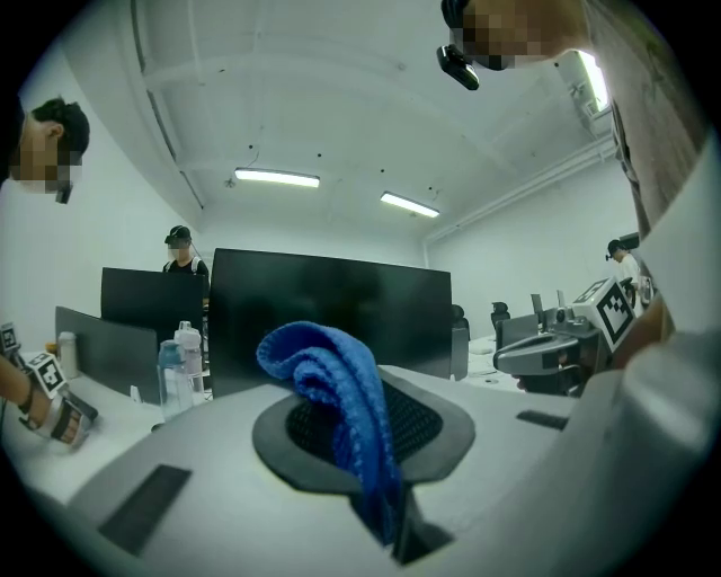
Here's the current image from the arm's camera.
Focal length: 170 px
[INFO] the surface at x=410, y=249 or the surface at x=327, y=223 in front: The surface at x=327, y=223.
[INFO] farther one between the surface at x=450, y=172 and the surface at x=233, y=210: The surface at x=233, y=210.
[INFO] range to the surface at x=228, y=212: 2.82 meters.
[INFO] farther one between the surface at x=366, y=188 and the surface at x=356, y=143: The surface at x=366, y=188.
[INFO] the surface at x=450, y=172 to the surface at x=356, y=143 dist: 1.70 meters.
